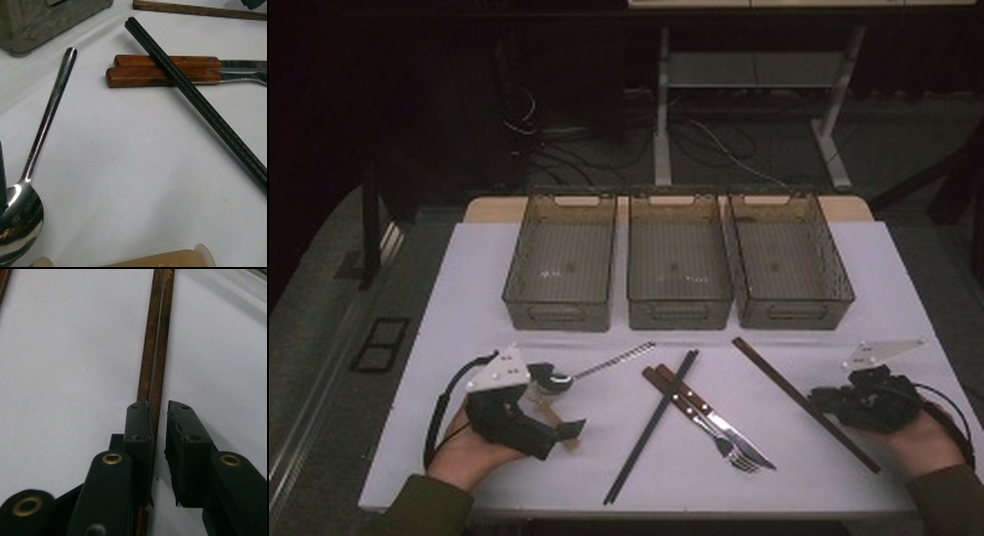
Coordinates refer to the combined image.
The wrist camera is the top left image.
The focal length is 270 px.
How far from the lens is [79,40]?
0.249 metres

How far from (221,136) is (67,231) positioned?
11.9cm

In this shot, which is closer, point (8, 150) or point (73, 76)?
point (8, 150)

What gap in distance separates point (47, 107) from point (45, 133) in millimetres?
24

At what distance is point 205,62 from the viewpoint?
0.798ft

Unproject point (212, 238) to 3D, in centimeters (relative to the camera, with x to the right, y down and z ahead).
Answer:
(4.2, 5.7, 14.8)

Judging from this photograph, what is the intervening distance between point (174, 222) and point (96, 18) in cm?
22.6

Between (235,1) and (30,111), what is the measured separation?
33.0cm

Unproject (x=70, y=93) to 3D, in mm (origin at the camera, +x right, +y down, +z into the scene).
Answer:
(-48, -30, 201)

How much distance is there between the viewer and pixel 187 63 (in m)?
0.237

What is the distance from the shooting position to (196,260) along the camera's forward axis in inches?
4.91

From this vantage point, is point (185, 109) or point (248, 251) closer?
point (248, 251)

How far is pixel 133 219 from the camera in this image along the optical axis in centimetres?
14.6

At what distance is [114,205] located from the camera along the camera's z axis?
0.491 ft

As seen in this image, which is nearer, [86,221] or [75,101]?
[86,221]

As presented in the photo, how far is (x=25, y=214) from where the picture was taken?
0.122 meters

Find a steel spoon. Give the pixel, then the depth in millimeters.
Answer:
(48, 114), 183 millimeters

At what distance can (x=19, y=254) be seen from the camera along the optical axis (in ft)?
0.376
